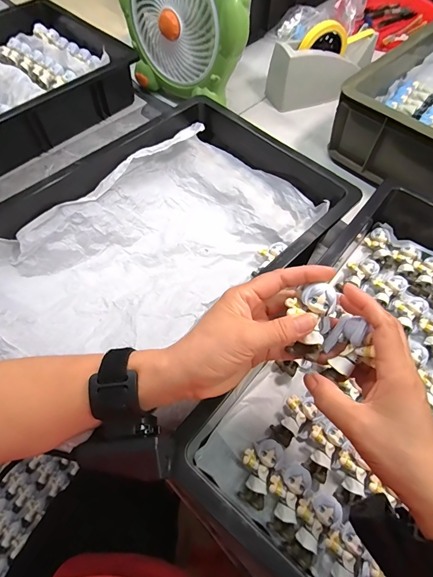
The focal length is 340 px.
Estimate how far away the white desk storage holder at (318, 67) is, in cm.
62.7
